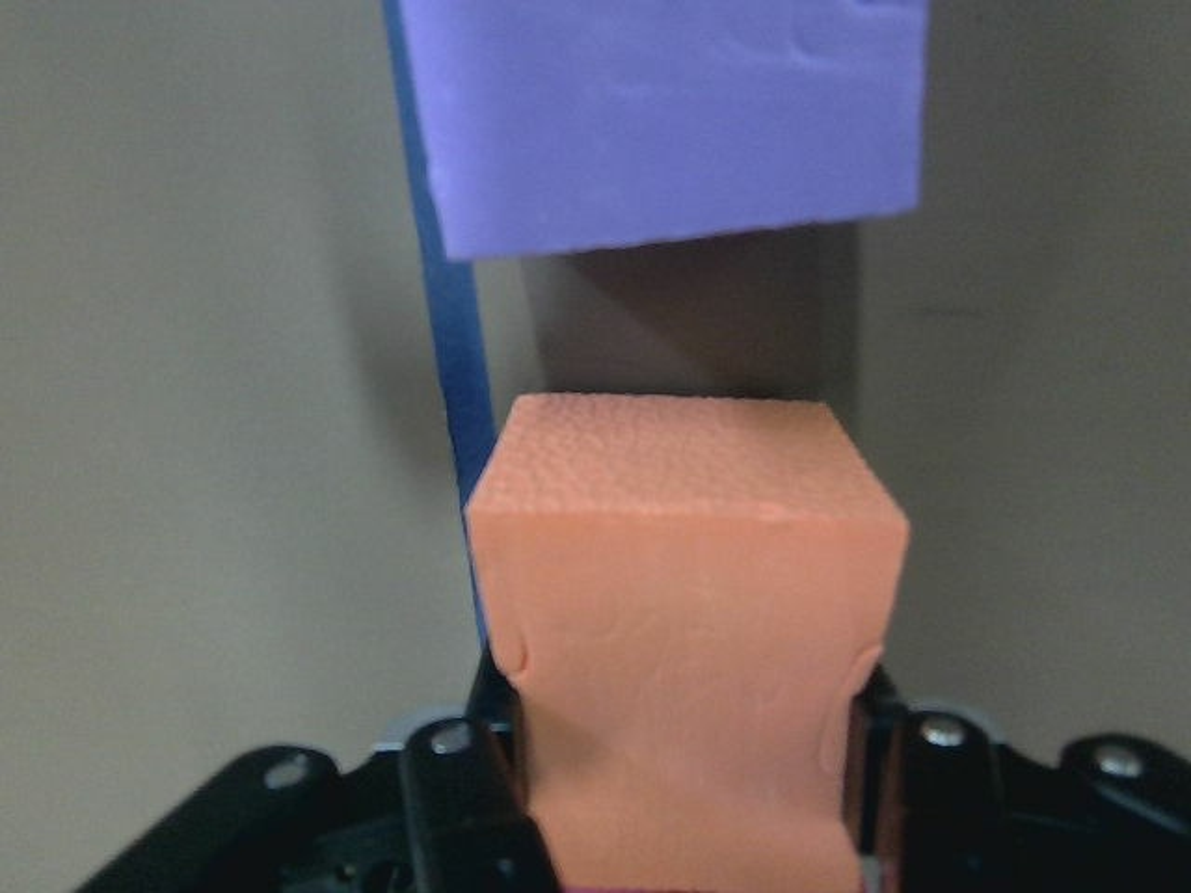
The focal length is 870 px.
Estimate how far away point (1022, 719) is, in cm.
20.0
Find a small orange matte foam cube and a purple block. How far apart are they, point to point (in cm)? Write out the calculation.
Small orange matte foam cube: at (689, 557), depth ≈ 11.9 cm
Purple block: at (588, 121), depth ≈ 8.8 cm
Difference in the image plane ≈ 5.0 cm
Depth difference = 11.9 - 8.8 = 3.1 cm
Straight-line distance = sqrt(difference in the image plane^2 + depth difference^2) = sqrt(5.0^2 + 3.1^2) = 5.9 cm
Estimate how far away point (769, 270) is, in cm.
16.9
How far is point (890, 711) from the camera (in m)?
0.12
